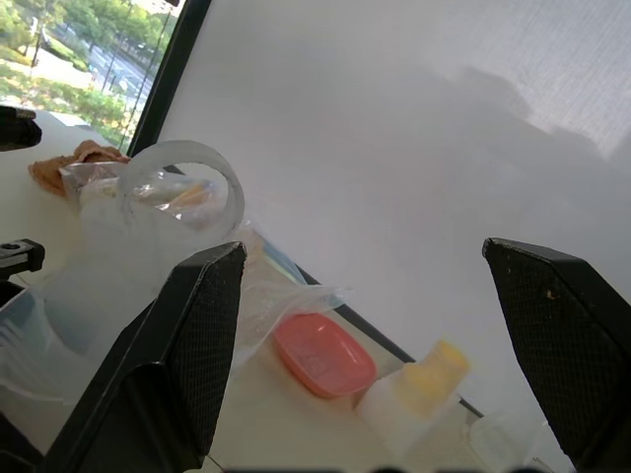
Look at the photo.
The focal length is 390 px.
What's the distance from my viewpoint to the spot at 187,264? The spot at 187,264 sits about 0.079 m away.
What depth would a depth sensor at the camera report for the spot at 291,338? About 0.506 m from the camera.
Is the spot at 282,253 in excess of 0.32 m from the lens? Yes
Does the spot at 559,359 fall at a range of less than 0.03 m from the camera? No
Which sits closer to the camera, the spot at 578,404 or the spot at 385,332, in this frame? the spot at 578,404
